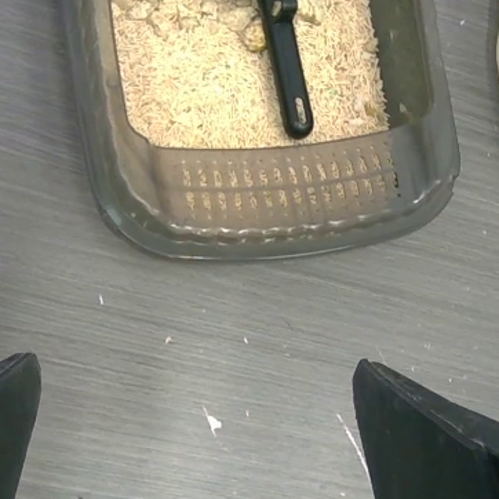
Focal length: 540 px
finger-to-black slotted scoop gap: 31 centimetres
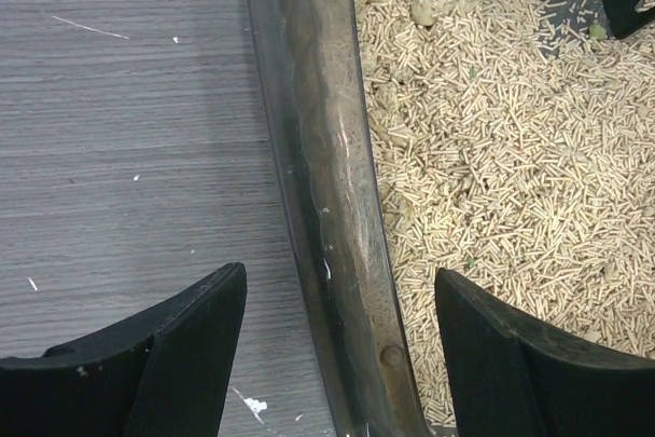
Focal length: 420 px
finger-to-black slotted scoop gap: 21 centimetres
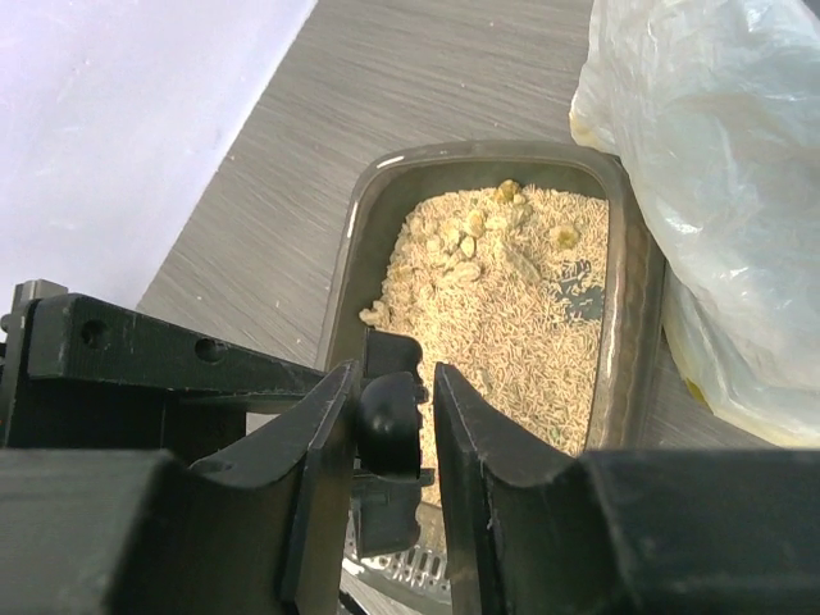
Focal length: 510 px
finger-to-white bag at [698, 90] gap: 14 centimetres
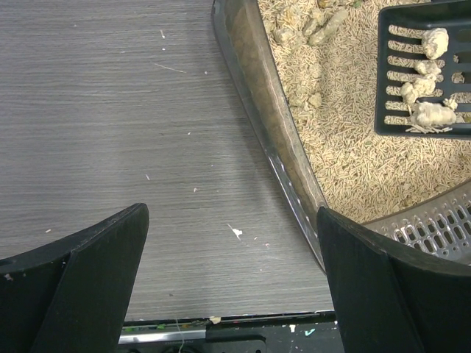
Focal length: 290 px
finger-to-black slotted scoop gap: 22 centimetres
